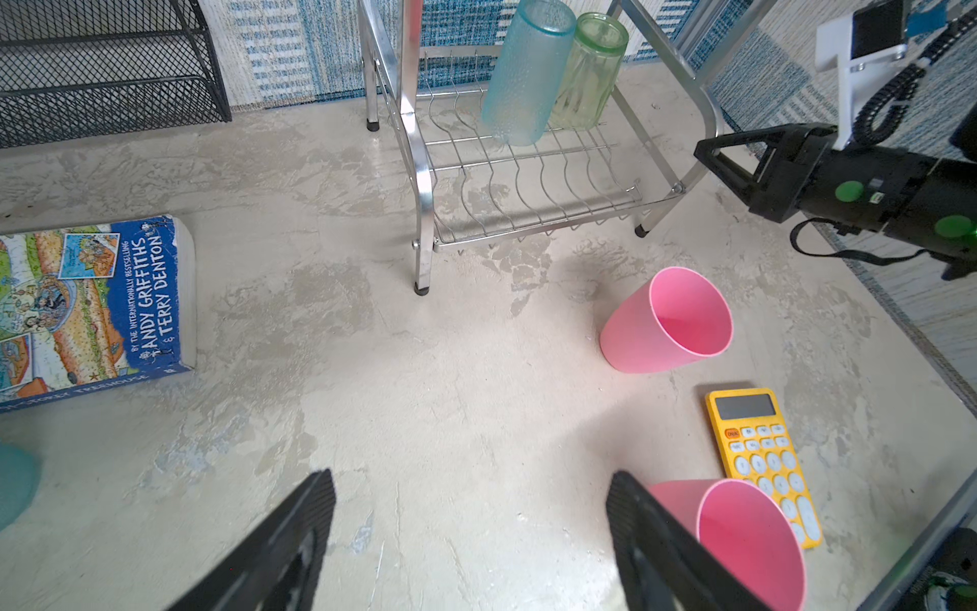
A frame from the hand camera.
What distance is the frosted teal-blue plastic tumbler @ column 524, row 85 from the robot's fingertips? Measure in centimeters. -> Close to 37.5 centimeters.
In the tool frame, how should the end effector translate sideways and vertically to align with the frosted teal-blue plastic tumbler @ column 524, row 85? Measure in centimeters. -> It's 6.4 centimeters to the right and 11.2 centimeters up in the gripper's frame.
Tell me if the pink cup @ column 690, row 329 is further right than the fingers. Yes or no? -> yes
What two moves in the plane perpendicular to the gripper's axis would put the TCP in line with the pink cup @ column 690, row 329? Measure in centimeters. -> To line the gripper up with the pink cup @ column 690, row 329 in its own frame, it should move 22.3 centimeters to the right and 9.1 centimeters down.
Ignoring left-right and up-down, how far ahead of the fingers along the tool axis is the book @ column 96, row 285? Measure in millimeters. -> 199 millimeters.
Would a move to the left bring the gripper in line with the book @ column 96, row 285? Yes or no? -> yes
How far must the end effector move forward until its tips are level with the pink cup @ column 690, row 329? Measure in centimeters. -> 22.2 centimeters along the approach axis.
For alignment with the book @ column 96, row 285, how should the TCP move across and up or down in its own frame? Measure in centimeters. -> To line the gripper up with the book @ column 96, row 285 in its own frame, it should move 30.6 centimeters to the left and 3.2 centimeters down.
